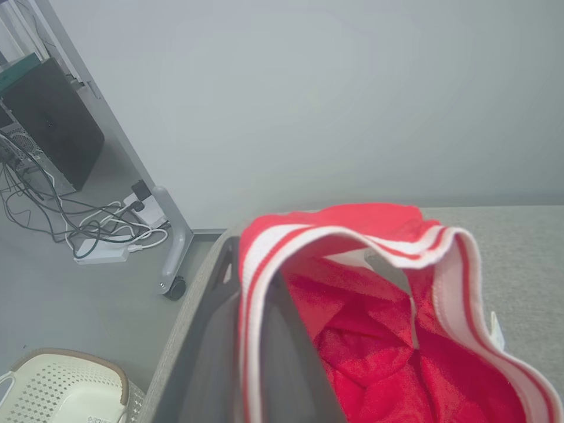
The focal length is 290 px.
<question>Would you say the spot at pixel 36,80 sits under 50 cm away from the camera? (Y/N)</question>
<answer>N</answer>
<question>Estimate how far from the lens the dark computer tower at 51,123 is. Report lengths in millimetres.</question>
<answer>About 1070 mm</answer>
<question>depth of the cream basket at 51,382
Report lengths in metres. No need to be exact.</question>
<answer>About 0.52 m</answer>
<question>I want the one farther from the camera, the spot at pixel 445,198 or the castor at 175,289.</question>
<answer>The castor at 175,289</answer>
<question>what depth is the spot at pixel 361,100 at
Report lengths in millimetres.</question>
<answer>About 482 mm</answer>
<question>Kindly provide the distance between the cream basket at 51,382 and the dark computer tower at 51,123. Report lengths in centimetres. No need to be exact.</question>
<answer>About 101 cm</answer>
